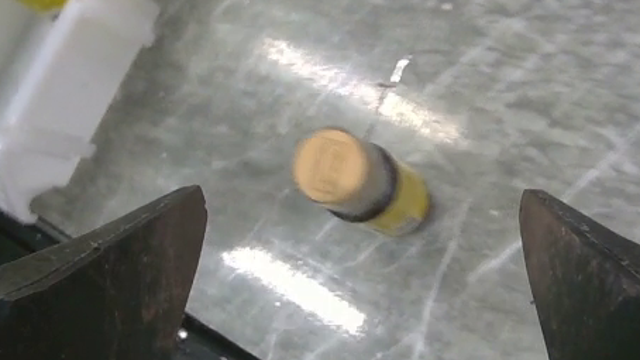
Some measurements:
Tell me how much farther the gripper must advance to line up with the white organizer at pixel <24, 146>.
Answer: ~12.5 cm
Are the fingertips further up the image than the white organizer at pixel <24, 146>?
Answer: no
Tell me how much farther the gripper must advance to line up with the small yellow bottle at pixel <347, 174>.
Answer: ~3.8 cm
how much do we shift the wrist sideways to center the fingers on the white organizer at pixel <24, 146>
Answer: 21.0 cm left
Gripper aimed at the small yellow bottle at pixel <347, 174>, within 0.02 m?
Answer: no
